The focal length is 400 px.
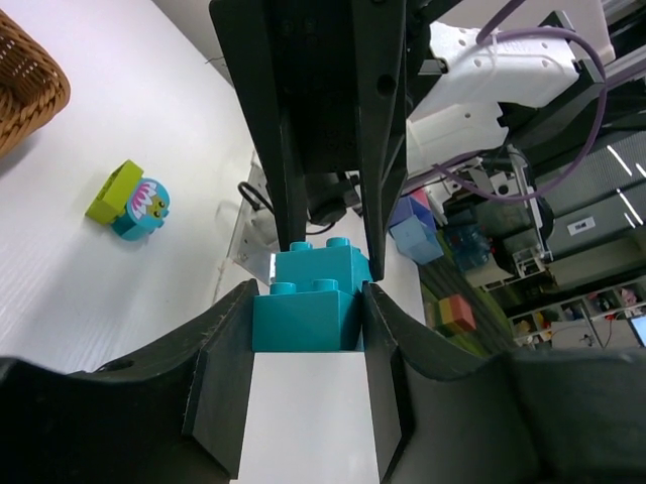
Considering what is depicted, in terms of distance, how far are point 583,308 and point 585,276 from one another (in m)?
0.400

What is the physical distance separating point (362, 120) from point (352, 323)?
0.087 meters

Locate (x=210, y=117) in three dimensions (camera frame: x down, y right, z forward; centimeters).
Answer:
(-19.0, -17.7, 59.9)

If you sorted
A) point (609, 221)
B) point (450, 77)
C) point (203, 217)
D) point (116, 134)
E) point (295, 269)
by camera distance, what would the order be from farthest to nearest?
1. point (609, 221)
2. point (203, 217)
3. point (116, 134)
4. point (450, 77)
5. point (295, 269)

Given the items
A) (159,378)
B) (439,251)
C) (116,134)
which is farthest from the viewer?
(439,251)

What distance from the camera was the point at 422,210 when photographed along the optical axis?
113.1cm

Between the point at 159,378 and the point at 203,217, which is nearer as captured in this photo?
the point at 159,378

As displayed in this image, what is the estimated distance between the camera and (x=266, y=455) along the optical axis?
1.393 ft

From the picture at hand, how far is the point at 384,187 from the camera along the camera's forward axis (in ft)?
0.671

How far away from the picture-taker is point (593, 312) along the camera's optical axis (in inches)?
194.15

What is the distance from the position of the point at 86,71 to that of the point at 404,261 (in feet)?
2.649

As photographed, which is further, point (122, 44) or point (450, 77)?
point (122, 44)

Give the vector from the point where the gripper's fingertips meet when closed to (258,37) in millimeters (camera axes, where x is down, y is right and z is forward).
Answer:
(-104, -22, 15)

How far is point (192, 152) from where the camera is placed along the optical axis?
532mm

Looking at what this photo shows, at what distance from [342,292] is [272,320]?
25 millimetres

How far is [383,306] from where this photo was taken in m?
0.116

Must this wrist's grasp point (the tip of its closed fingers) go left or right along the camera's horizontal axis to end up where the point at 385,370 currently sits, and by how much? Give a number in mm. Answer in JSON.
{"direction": "right", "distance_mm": 21}

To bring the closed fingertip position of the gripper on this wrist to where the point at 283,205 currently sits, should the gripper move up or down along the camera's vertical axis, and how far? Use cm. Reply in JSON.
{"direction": "up", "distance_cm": 3.5}

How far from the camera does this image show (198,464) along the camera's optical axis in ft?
0.256

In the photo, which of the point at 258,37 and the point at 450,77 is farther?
the point at 450,77

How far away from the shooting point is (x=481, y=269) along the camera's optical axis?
16.214ft

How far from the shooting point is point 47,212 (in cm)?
34.2

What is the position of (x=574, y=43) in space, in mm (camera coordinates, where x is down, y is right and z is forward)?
(-198, 247, 390)

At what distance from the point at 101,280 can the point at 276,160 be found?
0.268 m

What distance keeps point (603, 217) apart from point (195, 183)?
5679 mm

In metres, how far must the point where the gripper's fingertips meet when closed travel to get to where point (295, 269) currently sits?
0.010

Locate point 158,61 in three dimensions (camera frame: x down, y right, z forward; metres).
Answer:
(-0.256, -0.237, 0.553)
